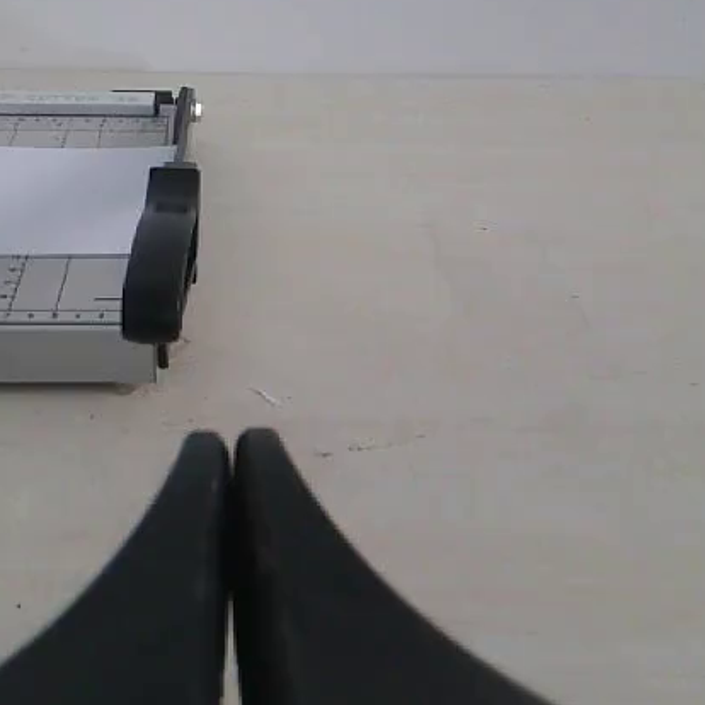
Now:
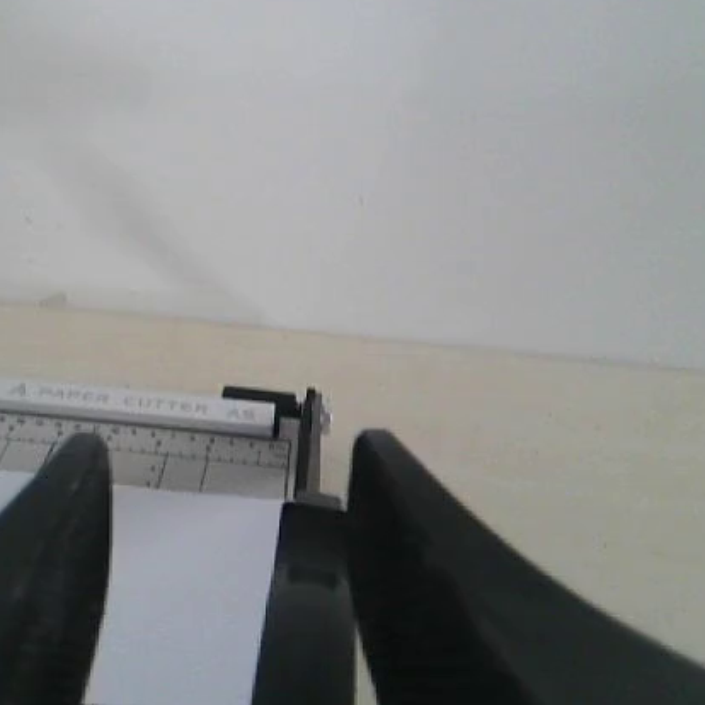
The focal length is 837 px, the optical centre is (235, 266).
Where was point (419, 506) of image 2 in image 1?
on the gripper
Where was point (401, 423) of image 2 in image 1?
[261, 122]
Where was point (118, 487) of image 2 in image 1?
[29, 149]
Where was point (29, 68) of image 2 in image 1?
out of view
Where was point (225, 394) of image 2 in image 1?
[113, 91]
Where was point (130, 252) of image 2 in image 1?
[17, 3]
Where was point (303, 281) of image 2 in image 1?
[175, 21]
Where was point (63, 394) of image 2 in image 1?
out of view
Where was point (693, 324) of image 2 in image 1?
[492, 34]
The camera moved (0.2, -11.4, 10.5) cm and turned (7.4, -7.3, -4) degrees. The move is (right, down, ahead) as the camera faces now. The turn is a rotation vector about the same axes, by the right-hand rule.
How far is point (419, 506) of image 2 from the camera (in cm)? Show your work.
Match in image 1: it moves with the camera, so can't triangulate
Estimated depth ≈ 9.3 cm
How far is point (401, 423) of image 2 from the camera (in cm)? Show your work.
Match in image 1: (261, 122)
Lens distortion: small
Corrected for the turn = (261, 122) rotated by (-7.4, 7.3, 4) degrees = (374, 236)
Disparity in y = 236 - 423 = -187 px
Pixels from centre = 236 - 266 = -30 px
Depth = (focal length × move down - pixels from centre × move ahead) / disparity = (837 × (-11.4) - (-30) × 10.5) / (-187) = (-9541.8 - (-315)) / (-187) = -9226.8 / (-187) = 49.3 cm
